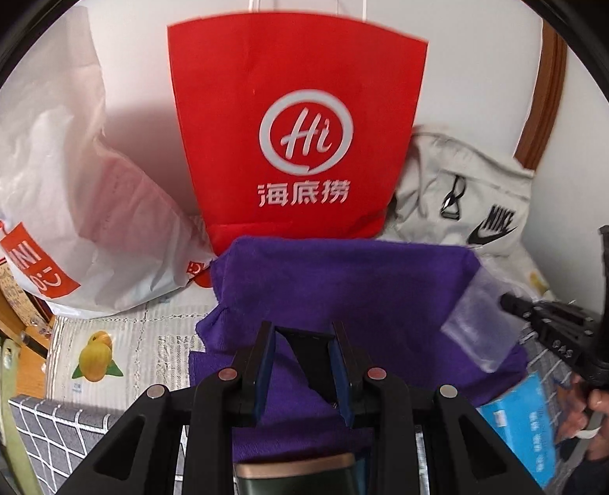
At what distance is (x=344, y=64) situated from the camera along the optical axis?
0.16 metres

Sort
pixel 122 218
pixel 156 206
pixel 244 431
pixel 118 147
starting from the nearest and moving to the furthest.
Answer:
pixel 244 431, pixel 122 218, pixel 156 206, pixel 118 147

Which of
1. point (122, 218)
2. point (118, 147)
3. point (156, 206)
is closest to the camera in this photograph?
point (122, 218)

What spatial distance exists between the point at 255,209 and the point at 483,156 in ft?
1.07

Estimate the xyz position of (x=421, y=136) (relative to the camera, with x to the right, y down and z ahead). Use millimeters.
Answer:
(154, -150, 268)

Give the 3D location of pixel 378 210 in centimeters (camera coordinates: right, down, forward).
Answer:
(9.1, -4.6, 28.6)

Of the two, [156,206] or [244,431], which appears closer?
[244,431]

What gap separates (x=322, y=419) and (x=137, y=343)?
20.7cm

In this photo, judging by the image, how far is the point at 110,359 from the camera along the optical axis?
180 millimetres

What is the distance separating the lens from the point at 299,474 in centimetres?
9.8

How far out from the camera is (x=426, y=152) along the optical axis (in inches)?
10.64

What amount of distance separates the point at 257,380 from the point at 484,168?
0.38 meters

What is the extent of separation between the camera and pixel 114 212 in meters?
0.15

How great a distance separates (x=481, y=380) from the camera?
185 millimetres

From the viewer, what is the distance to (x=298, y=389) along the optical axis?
168mm

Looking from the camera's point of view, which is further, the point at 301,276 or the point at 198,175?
the point at 301,276

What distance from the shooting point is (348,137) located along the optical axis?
20.8cm

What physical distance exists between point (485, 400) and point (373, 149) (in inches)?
10.83

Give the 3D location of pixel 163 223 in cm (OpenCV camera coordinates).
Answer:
(-14.5, -2.7, 21.7)

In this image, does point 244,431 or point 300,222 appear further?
point 300,222

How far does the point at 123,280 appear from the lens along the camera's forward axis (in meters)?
0.18

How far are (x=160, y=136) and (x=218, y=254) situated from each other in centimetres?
18.7

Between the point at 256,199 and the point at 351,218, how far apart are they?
114mm
